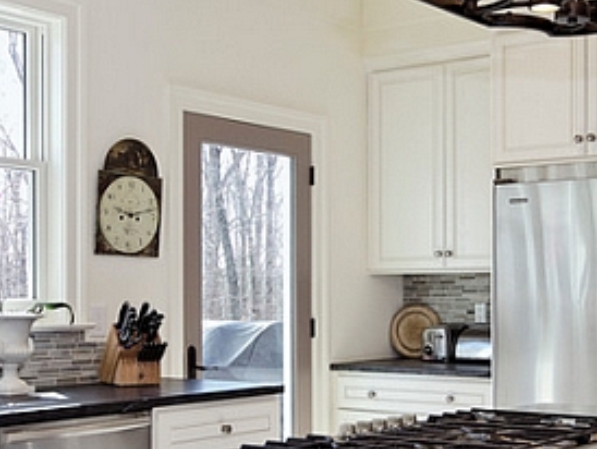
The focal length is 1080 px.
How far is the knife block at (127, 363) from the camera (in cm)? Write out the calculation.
Edges: (100, 359), (162, 359)
Actual size ≈ 22.9 cm
Size in pixels = 162 - 100 = 62 px
Distance from the camera = focal length × actual size / size in pixels = 1080 × 22.9 / 62 = 398.9 cm
